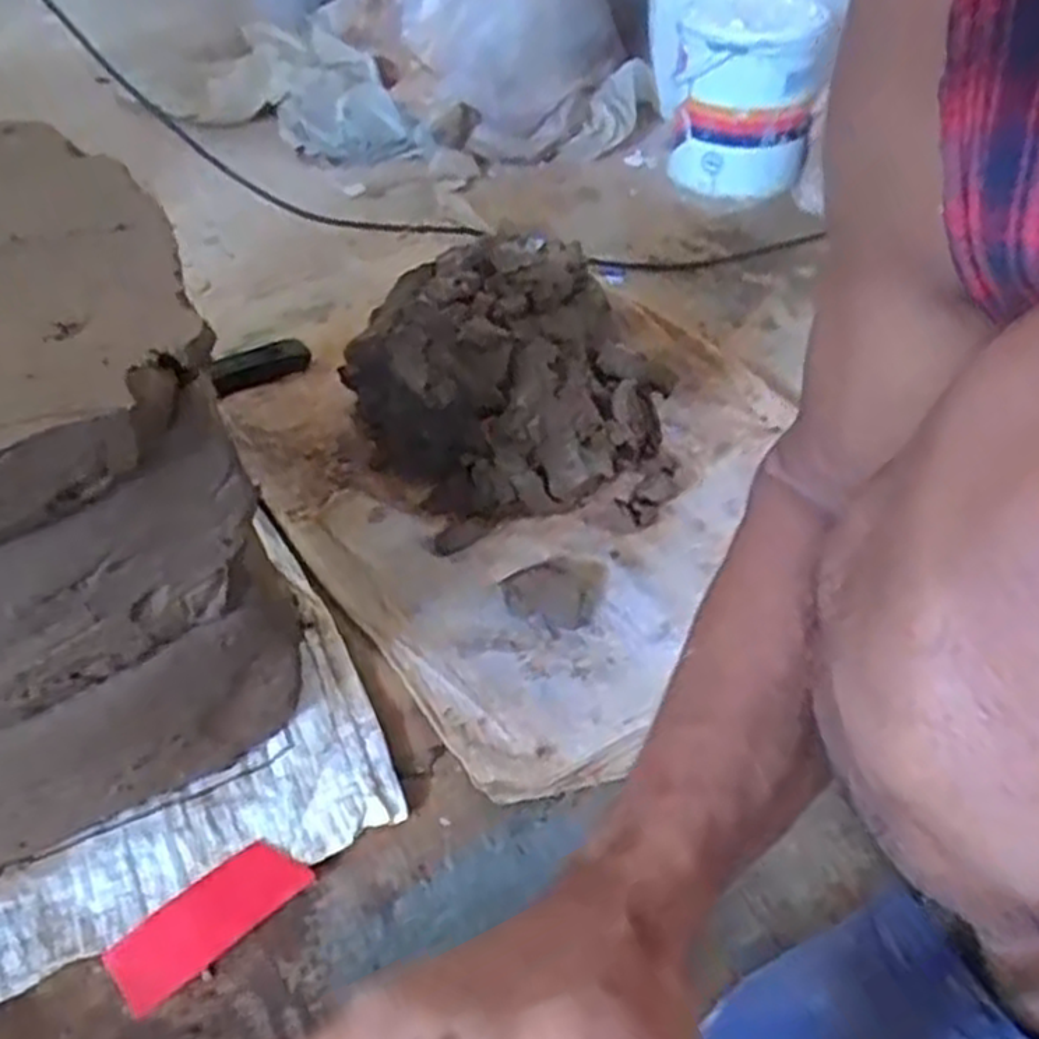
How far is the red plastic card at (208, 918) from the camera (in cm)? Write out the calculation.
Endpoints: (117, 988), (292, 858)
Physical size ≈ 12.2 cm
Size in the image = √((292 - 117)² + (988 - 858)²) = 218 px
Focal length ≈ 980 px
Depth = focal length × physical size / size in the image = 980 × 12.2 / 218 = 54.8 cm
